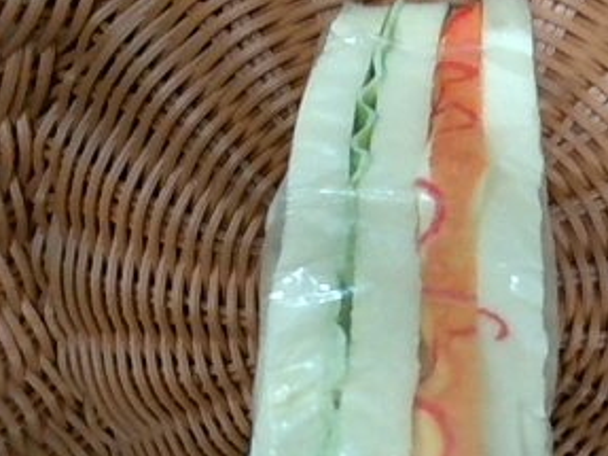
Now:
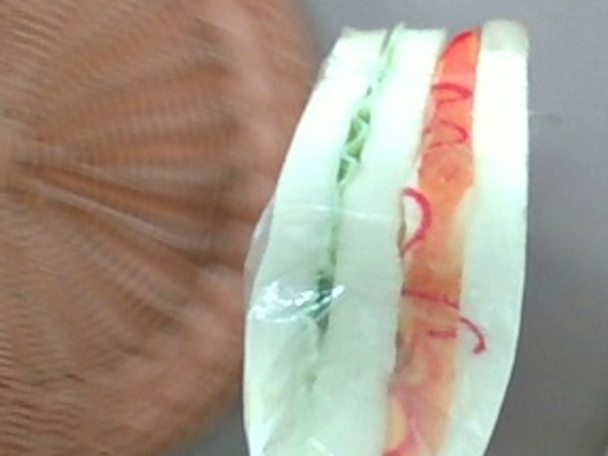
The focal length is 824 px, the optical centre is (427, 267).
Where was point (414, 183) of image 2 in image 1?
moved
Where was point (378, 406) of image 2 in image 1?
moved
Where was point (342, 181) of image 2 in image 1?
moved
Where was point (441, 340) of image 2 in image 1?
moved
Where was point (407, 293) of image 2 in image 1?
moved
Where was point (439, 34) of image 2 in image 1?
moved
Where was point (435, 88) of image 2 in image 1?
moved
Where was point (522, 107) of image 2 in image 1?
moved
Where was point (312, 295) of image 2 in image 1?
moved
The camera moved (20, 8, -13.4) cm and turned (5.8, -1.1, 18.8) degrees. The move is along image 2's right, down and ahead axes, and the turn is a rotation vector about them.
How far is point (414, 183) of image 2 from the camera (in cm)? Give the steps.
Match in image 1: it moved, so can't triangulate
Estimated depth ≈ 14.6 cm
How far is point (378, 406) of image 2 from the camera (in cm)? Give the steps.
Match in image 1: it moved, so can't triangulate
Estimated depth ≈ 12.9 cm
